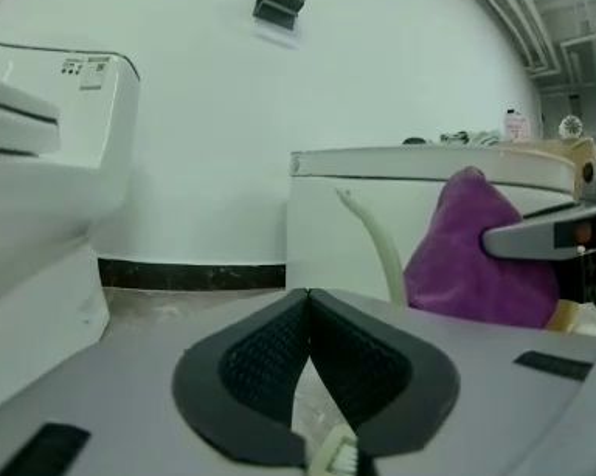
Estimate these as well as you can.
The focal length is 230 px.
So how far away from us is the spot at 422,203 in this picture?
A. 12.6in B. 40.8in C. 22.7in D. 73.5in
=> A
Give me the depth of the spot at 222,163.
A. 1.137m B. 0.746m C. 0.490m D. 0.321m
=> B
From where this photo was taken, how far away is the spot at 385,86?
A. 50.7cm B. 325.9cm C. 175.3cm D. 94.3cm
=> D
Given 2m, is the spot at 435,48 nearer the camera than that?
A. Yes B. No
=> A
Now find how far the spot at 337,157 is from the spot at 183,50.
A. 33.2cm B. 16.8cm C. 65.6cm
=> C
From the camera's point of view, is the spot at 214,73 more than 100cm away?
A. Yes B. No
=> B
